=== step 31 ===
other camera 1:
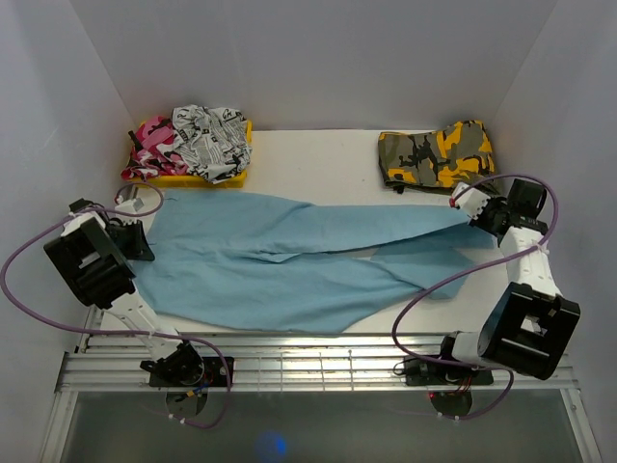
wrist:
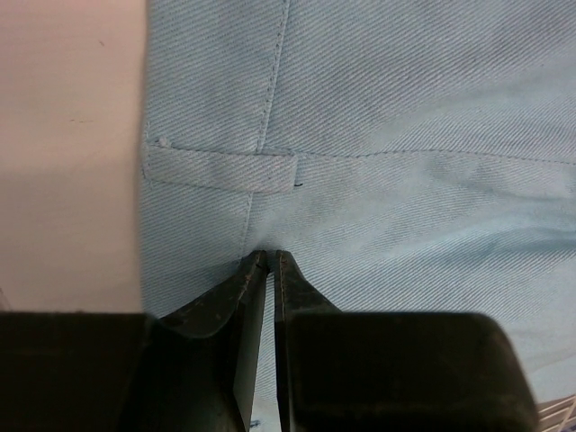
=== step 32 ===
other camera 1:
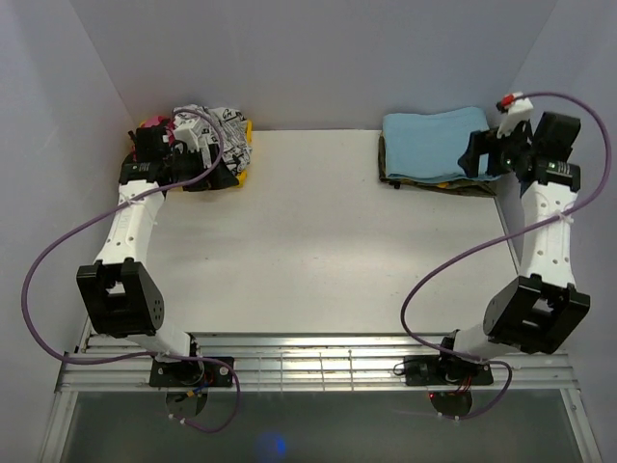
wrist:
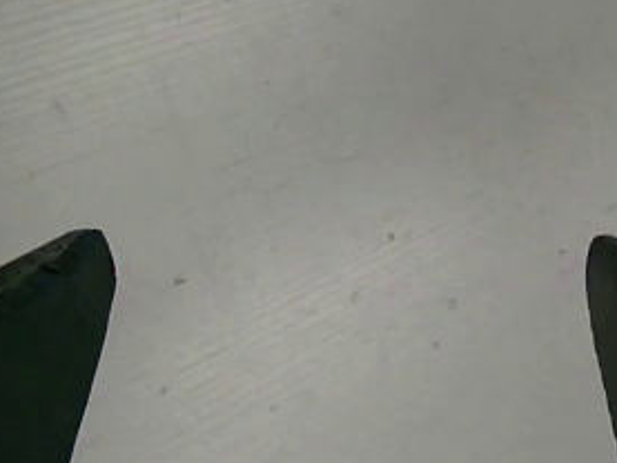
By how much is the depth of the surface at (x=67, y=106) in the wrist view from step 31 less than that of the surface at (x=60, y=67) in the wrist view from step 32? 22.7 centimeters.
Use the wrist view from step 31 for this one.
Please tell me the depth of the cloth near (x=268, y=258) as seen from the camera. 13.1 centimeters.
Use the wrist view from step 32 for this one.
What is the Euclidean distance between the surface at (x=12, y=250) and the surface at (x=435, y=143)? 18.4 centimeters.
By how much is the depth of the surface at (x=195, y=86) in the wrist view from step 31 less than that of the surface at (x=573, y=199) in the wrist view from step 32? 31.7 centimeters.
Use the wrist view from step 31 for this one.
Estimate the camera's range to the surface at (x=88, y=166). 11.5 centimeters.
